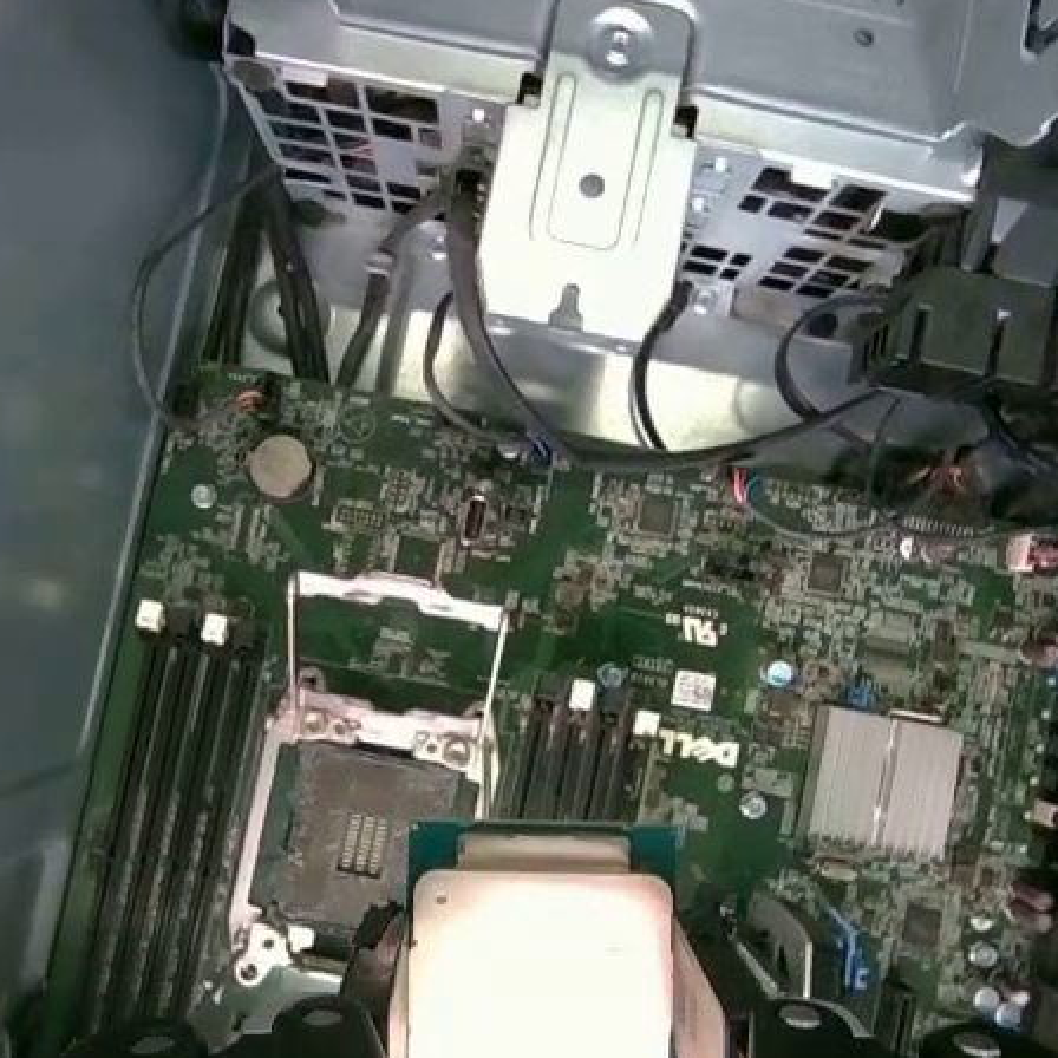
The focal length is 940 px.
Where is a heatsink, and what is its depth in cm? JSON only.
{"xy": [882, 780], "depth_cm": 29.4}
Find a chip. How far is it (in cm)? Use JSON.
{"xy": [830, 567], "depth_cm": 30.7}
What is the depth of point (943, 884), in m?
0.302
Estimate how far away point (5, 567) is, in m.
0.223
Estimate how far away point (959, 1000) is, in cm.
30.0
